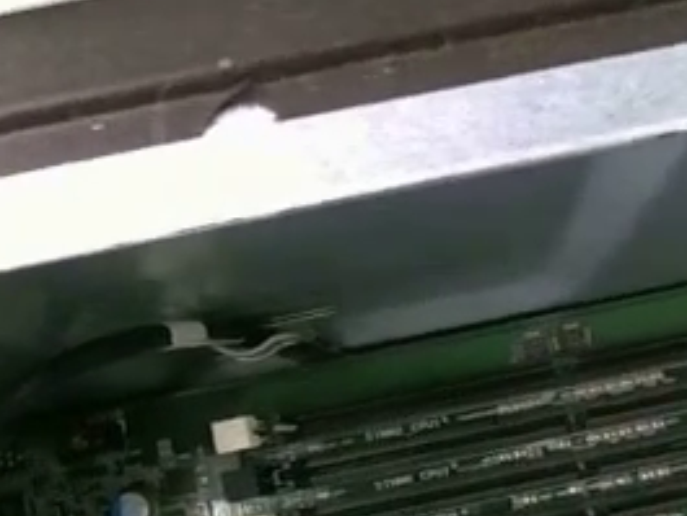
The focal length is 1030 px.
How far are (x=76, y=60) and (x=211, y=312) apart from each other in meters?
0.10

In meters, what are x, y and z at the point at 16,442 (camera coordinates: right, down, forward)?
(-0.070, 0.040, 0.226)

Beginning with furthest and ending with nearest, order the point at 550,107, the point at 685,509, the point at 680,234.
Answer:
the point at 685,509 → the point at 680,234 → the point at 550,107

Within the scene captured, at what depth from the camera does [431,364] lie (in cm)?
22.2

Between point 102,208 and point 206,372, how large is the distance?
0.14 m

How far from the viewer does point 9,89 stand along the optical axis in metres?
0.08

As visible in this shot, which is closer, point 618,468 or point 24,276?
point 24,276

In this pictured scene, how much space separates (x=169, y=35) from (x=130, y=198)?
0.01 metres

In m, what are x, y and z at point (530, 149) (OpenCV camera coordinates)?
(0.014, -0.008, 0.076)

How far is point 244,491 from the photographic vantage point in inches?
8.04

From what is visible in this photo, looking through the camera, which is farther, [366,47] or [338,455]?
[338,455]

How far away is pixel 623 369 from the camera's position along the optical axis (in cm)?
21.6

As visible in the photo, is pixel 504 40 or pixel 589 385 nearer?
pixel 504 40

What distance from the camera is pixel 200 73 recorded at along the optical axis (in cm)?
7.9

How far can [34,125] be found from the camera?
8.0 centimetres

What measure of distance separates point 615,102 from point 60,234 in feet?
0.14

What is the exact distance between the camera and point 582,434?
214mm

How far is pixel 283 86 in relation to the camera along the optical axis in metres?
0.08

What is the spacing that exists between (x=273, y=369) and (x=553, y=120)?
0.505 feet

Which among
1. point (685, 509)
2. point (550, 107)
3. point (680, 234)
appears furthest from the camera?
point (685, 509)

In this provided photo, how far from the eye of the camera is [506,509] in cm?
21.3

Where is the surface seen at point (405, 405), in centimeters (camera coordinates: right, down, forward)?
(1.4, 3.2, 21.9)
